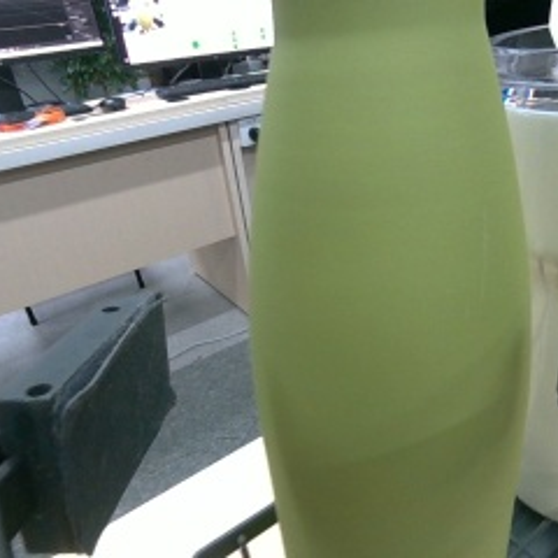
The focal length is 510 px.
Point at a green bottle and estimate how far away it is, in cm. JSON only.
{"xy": [391, 301], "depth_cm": 9.6}
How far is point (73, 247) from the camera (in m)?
1.324
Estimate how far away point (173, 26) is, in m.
1.599
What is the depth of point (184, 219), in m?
1.486
